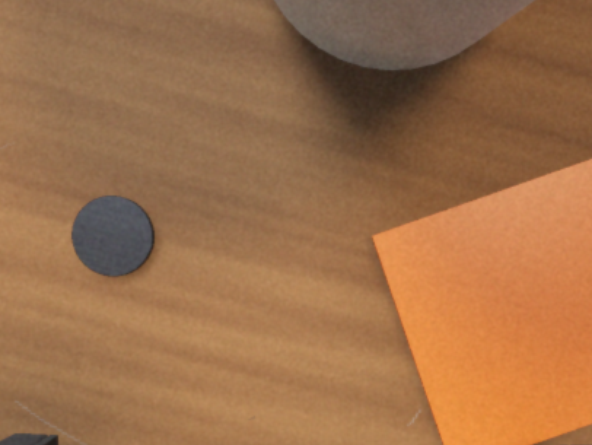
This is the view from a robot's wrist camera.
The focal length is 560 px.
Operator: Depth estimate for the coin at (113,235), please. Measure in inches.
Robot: I'd estimate 5.0 in.
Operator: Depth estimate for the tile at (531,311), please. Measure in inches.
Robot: I'd estimate 4.9 in.
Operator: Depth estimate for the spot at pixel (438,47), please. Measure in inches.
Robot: I'd estimate 4.3 in.
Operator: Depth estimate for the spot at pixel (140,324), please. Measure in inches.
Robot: I'd estimate 5.1 in.
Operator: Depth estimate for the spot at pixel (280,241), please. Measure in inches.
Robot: I'd estimate 5.1 in.
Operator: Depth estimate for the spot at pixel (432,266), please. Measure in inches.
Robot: I'd estimate 4.9 in.
